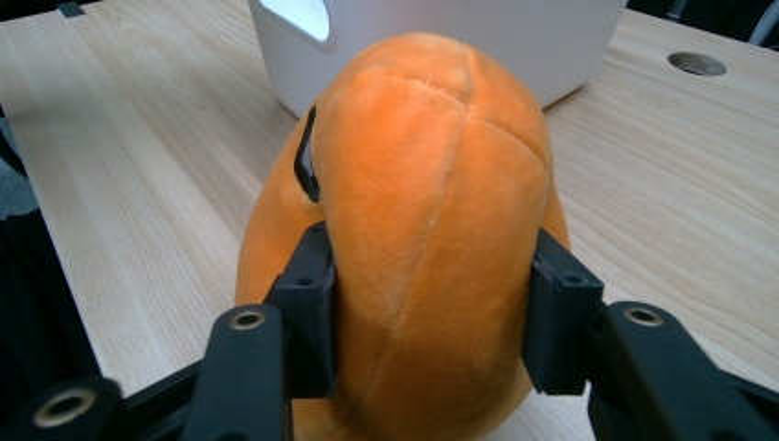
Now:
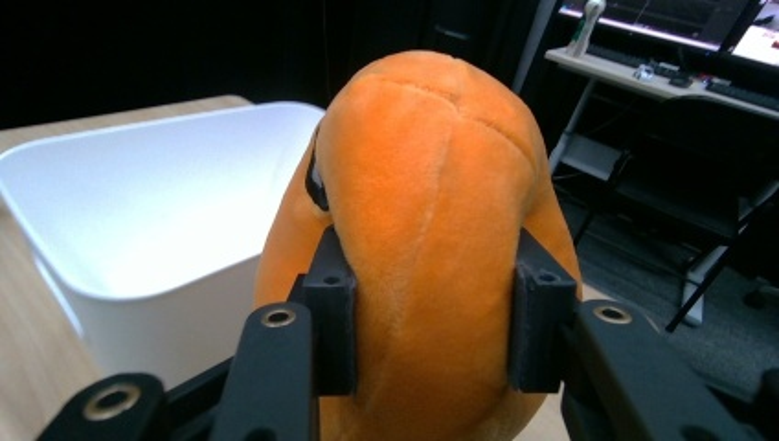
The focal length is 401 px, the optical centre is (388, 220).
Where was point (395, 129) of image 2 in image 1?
moved
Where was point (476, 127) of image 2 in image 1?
moved
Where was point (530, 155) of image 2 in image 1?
on the gripper
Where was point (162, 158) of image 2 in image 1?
out of view
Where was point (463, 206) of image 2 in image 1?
moved
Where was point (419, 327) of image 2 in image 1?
moved
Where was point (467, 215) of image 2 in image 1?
moved
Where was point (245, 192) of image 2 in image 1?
out of view
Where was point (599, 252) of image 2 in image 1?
out of view
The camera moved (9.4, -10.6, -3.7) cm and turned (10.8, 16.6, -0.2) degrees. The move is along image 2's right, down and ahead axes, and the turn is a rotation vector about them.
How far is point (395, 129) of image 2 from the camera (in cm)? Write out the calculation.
In image 1: it moved, so can't triangulate
Depth by eye ≈ 7.5 cm
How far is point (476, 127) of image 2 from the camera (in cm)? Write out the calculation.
In image 1: it moved, so can't triangulate
Depth by eye ≈ 7.6 cm
